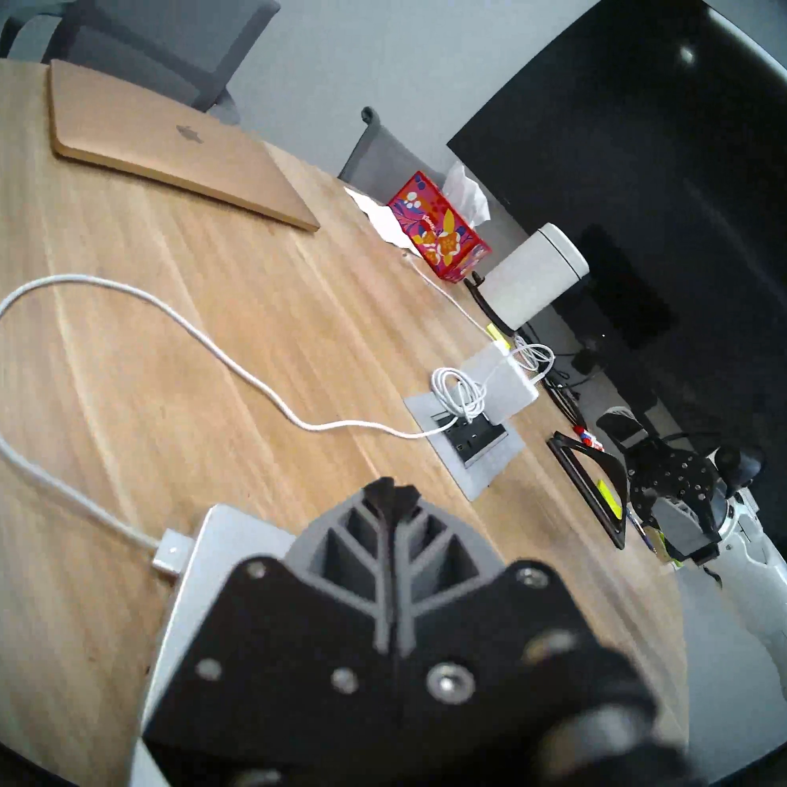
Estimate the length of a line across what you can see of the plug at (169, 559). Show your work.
Actual size: about 1.7 cm
Edge pixels: (163, 574), (181, 534)
Size in pixels = sqrt((181 - 163)^2 + (574 - 534)^2) = 44 px
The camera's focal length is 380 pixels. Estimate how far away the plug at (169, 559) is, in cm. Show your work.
Depth = focal length * actual size / size in pixels = 380 * 1.7 / 44 = 14.7 cm
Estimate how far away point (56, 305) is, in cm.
17.9
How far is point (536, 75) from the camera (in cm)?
103.9
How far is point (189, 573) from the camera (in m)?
0.142
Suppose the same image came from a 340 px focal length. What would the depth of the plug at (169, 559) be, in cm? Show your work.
Depth = focal length * actual size / size in pixels = 340 * 1.7 / 44 = 13.1 cm
